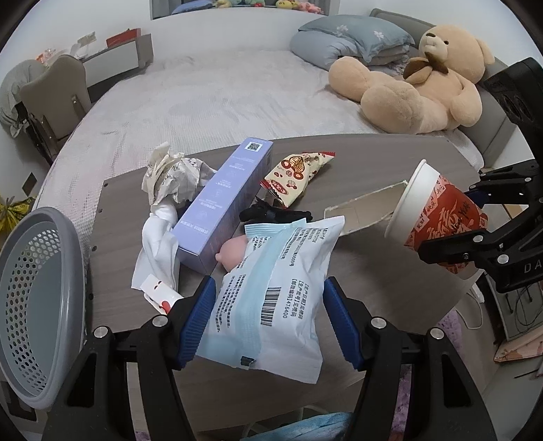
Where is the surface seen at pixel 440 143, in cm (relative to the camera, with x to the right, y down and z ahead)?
(43.6, -20.3, 39.8)

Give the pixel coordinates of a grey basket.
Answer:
[36,299]

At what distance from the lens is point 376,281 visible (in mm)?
186

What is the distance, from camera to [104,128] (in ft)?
1.68

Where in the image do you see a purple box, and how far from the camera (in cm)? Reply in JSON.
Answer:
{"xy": [224, 205], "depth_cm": 17.2}

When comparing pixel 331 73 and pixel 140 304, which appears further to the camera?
pixel 331 73

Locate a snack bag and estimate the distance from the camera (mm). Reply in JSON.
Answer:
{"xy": [297, 177], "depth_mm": 225}

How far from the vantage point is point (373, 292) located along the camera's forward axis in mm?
179

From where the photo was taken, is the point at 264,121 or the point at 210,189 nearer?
the point at 210,189

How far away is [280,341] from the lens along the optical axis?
0.09 m

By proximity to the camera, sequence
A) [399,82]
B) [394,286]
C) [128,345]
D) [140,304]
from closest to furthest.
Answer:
[128,345] → [140,304] → [394,286] → [399,82]

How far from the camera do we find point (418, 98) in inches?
16.77

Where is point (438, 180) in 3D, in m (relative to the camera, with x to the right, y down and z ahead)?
(0.120, -0.029, 0.117)

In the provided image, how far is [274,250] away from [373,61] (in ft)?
4.58

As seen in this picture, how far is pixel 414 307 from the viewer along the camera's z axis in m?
0.17

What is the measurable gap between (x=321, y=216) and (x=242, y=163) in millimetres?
99

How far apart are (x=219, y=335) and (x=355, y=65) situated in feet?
2.94

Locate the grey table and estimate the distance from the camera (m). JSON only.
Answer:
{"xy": [357, 187], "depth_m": 0.259}

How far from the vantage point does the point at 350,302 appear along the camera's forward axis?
0.09 m

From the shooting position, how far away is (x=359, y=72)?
61.0 centimetres

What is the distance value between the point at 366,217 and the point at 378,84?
56.7 centimetres
